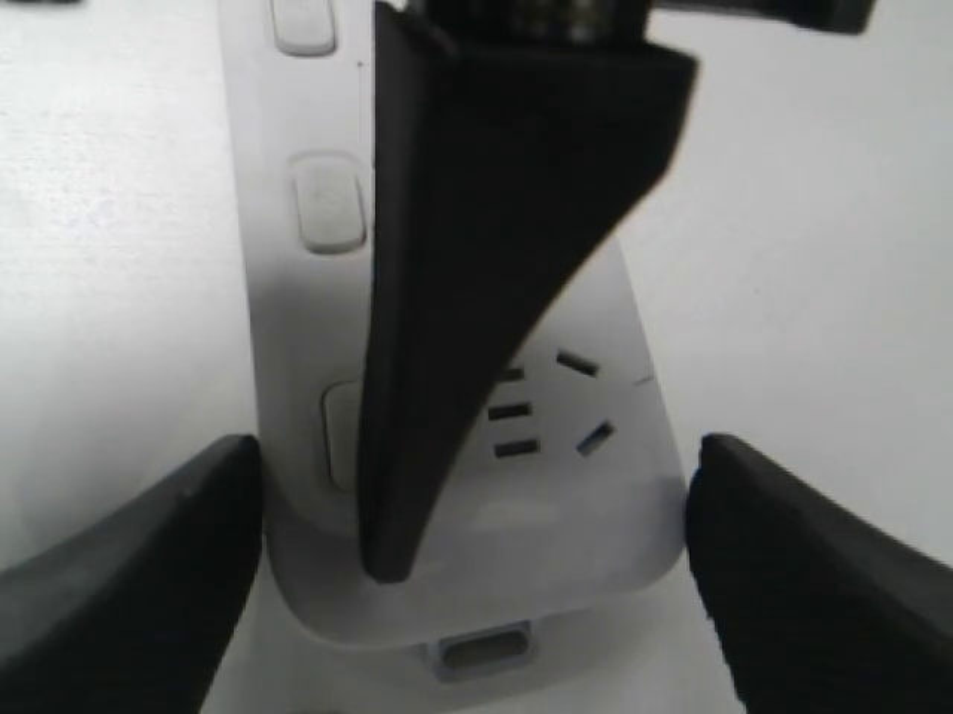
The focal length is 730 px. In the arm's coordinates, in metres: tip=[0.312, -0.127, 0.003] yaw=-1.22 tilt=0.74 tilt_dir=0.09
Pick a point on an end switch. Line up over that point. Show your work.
End switch: at (338, 438)
Where the gripper would land: (483, 519)
Error right in the image ≈ -0.023 m
Error up in the image ≈ 0.012 m
Image right, in the arm's axes = (cos(yaw), sin(yaw)) = (cos(-1.22), sin(-1.22)) = (0.344, -0.939)
Image up, in the arm's axes = (-sin(yaw), cos(yaw)) = (0.939, 0.344)
Move = error right × image right + error up × image up = -0.023 × (0.344, -0.939) + 0.012 × (0.939, 0.344) = (0.003, 0.026) m
Target = tip + move = (0.312, -0.127) + (0.003, 0.026) = (0.315, -0.101) m
Length of the move = √(0.003² + 0.026²) = 0.026 m
Lined up already (within 0.02 m)? 0.026 ≥ 0.02, so no
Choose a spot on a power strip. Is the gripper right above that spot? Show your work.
Power strip: at (596, 507)
Where the gripper would land: (483, 519)
Error right in the image ≈ 0.017 m
Error up in the image ≈ 0.002 m
Image right, in the arm's axes = (cos(yaw), sin(yaw)) = (cos(-1.22), sin(-1.22)) = (0.344, -0.939)
Image up, in the arm's axes = (-sin(yaw), cos(yaw)) = (0.939, 0.344)
Move = error right × image right + error up × image up = 0.017 × (0.344, -0.939) + 0.002 × (0.939, 0.344) = (0.008, -0.015) m
Target = tip + move = (0.312, -0.127) + (0.008, -0.015) = (0.320, -0.142) m
Length of the move = √(0.008² + (-0.015)²) = 0.017 m
Lined up (within 0.02 m)? 0.017 < 0.02, so yes
